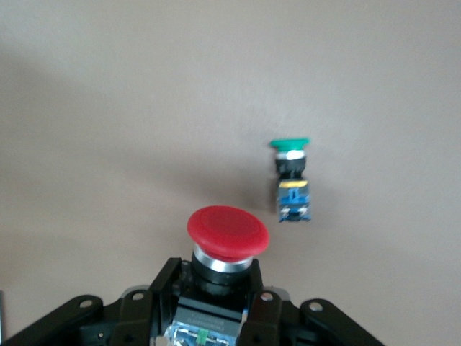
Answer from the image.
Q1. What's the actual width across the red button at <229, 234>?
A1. roughly 39 millimeters

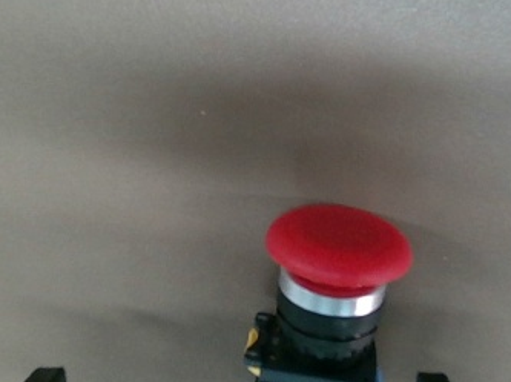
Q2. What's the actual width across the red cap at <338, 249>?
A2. roughly 37 millimeters

